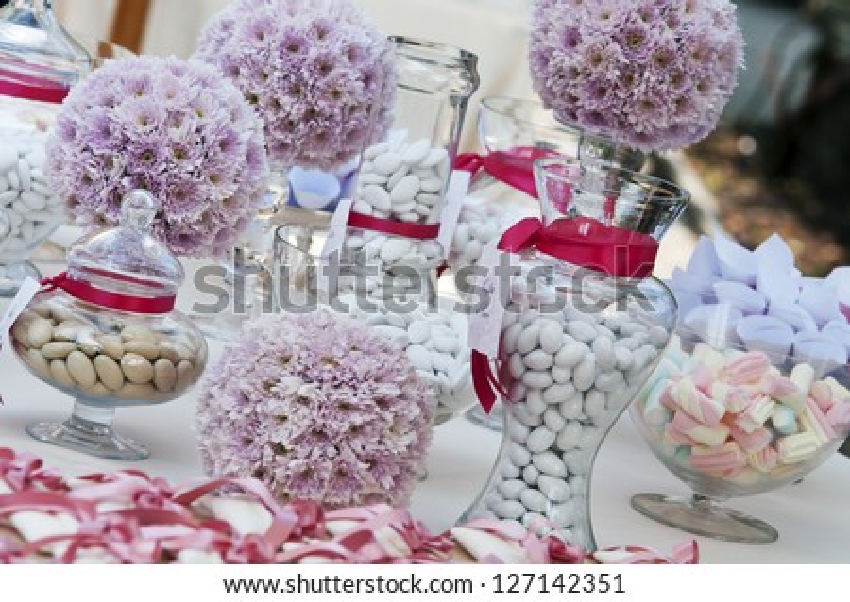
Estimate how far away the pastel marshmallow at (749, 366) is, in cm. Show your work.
Edge pixels: (724, 368), (768, 368)
Real size ~ 3.1 cm
Apparent size = 768 - 724 = 44 px
Focal length ~ 2480 px
Distance from the camera = focal length * real size / apparent size = 2480 * 3.1 / 44 = 174.7 cm
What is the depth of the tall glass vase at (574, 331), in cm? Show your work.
Edge pixels: (603, 163), (524, 525)
Real size ~ 23.3 cm
Apparent size = sqrt((603 - 524)**2 + (525 - 163)**2) = 371 px
Distance from the camera = focal length * real size / apparent size = 2480 * 23.3 / 371 = 155.8 cm
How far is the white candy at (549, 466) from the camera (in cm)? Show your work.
Edge pixels: (531, 459), (566, 468)
Real size ~ 2.3 cm
Apparent size = sqrt((566 - 531)**2 + (468 - 459)**2) = 36 px
Distance from the camera = focal length * real size / apparent size = 2480 * 2.3 / 36 = 158.4 cm
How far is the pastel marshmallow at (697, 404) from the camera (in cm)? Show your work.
Edge pixels: (674, 383), (720, 421)
Real size ~ 4.1 cm
Apparent size = sqrt((720 - 674)**2 + (421 - 383)**2) = 60 px
Distance from the camera = focal length * real size / apparent size = 2480 * 4.1 / 60 = 169.5 cm
